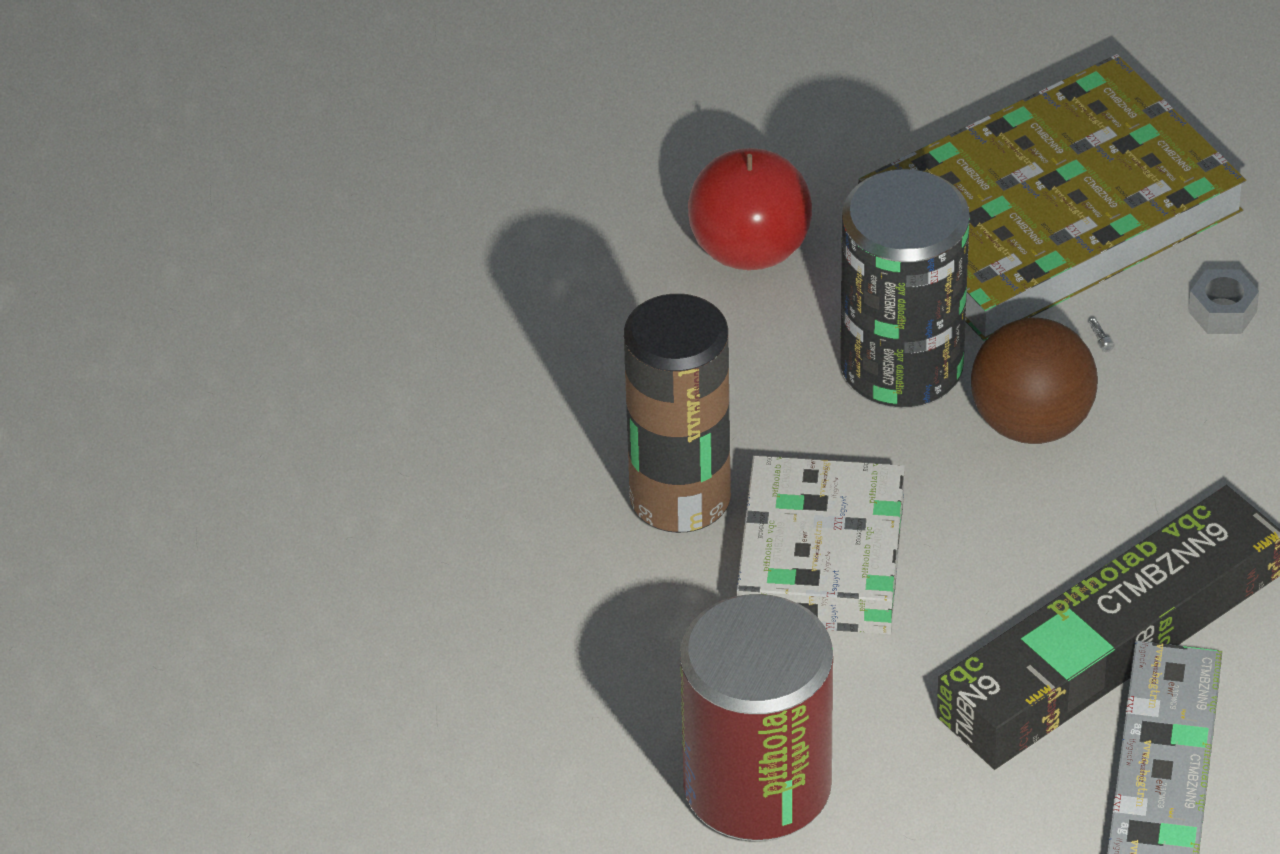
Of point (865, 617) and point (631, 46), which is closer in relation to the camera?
point (865, 617)

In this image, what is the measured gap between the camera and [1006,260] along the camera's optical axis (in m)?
2.66

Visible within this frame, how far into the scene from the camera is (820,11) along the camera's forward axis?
2.83 metres

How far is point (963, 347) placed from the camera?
2.62m

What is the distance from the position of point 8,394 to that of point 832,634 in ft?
1.55

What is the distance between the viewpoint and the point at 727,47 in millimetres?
2811

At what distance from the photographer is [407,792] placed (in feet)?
8.07

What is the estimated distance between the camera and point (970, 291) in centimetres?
264.6

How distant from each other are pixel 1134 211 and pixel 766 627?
0.42 meters

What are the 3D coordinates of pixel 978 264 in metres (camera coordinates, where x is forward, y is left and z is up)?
(2.660, -0.183, 0.088)

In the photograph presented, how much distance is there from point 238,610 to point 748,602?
0.30 m

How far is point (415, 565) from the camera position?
100.77 inches

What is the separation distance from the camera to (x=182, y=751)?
8.142 feet

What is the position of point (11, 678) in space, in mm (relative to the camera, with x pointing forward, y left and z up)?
(2516, 321, -129)

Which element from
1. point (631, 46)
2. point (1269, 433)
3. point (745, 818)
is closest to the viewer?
point (745, 818)

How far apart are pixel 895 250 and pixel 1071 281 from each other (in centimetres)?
16.9

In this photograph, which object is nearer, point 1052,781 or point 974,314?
point 1052,781
